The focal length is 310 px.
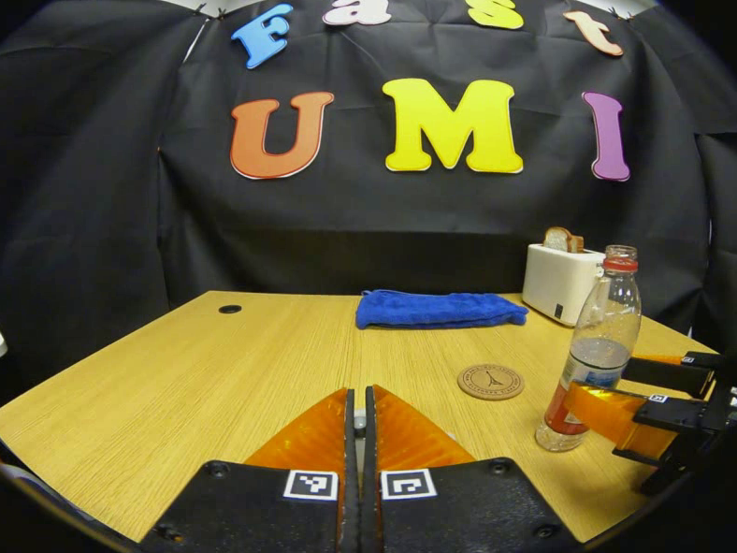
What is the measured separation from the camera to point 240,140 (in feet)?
2.287

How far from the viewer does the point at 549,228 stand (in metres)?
0.637

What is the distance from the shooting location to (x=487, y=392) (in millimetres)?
316

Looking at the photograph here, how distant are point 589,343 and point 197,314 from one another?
663 millimetres

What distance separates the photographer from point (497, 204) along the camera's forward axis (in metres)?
0.640

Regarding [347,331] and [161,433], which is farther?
[347,331]

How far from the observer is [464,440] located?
241 mm

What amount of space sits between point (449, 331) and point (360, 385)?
0.228 m

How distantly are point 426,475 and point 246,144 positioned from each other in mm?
863

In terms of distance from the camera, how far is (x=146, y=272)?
0.691 metres

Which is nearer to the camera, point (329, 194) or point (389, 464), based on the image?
point (389, 464)

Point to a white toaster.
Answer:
(560, 281)

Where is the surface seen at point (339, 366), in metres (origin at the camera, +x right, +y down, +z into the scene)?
(-0.040, 0.144, 0.403)

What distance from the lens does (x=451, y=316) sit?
53.7 centimetres

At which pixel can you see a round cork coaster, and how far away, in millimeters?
(489, 381), 341 millimeters

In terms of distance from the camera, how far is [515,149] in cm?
60.4

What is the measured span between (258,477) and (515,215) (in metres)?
0.727

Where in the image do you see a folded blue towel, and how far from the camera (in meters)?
(439, 309), 0.565 meters

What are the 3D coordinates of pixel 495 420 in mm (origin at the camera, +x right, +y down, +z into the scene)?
(136, 175, 265)
